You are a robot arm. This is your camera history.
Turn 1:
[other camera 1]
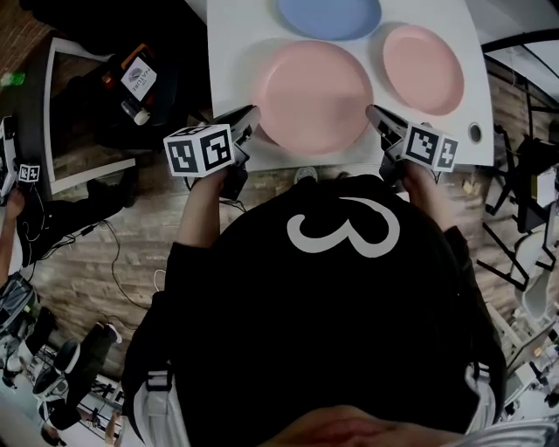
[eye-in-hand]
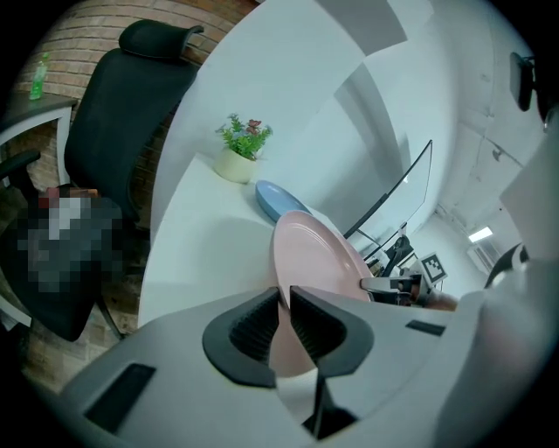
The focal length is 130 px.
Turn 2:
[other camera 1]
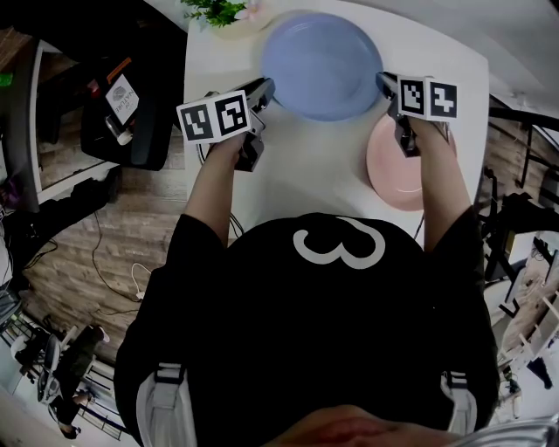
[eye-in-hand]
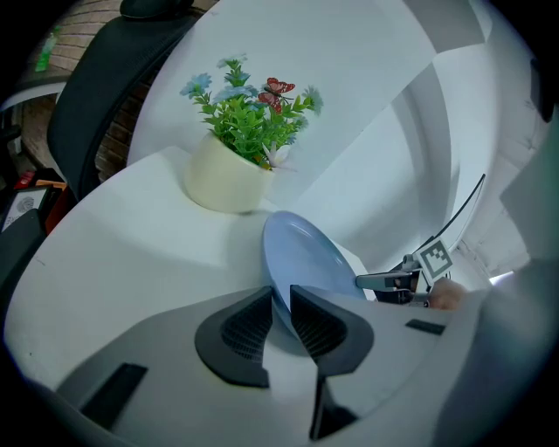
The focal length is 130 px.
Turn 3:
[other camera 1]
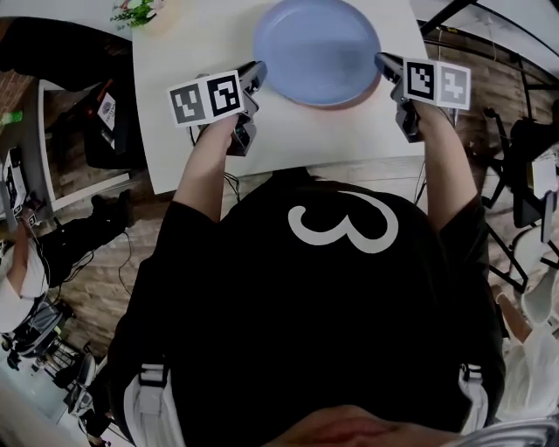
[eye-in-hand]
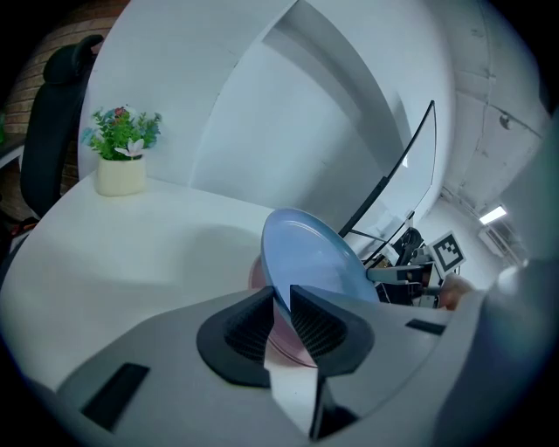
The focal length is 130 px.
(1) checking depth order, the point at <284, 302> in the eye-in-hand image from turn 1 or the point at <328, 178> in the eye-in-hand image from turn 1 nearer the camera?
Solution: Checking the point at <284, 302> in the eye-in-hand image from turn 1 against the point at <328, 178> in the eye-in-hand image from turn 1, the one with less depth is the point at <284, 302> in the eye-in-hand image from turn 1.
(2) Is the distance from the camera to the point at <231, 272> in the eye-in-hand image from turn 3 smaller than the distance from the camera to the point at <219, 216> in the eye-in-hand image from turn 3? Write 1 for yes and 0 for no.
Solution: 1
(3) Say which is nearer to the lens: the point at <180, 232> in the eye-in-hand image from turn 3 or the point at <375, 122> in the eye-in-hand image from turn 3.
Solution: Comparing the point at <180, 232> in the eye-in-hand image from turn 3 with the point at <375, 122> in the eye-in-hand image from turn 3, the nearer to the camera is the point at <180, 232> in the eye-in-hand image from turn 3.
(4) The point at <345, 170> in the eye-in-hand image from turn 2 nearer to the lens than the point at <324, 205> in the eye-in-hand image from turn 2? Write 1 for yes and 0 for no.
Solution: 1
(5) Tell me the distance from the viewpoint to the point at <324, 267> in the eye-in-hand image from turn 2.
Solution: The picture puts the point at <324, 267> in the eye-in-hand image from turn 2 at a depth of 23.5cm.
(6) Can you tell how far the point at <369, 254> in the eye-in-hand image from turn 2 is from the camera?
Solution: The camera's distance to the point at <369, 254> in the eye-in-hand image from turn 2 comes out to 101.4cm.
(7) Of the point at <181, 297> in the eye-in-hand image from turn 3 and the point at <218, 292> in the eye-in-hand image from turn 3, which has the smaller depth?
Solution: Of the point at <181, 297> in the eye-in-hand image from turn 3 and the point at <218, 292> in the eye-in-hand image from turn 3, nearest the camera position is the point at <181, 297> in the eye-in-hand image from turn 3.
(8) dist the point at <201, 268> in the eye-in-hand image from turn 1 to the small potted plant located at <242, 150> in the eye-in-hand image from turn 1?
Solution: As the crow flies, the point at <201, 268> in the eye-in-hand image from turn 1 to the small potted plant located at <242, 150> in the eye-in-hand image from turn 1 is 30.9cm.
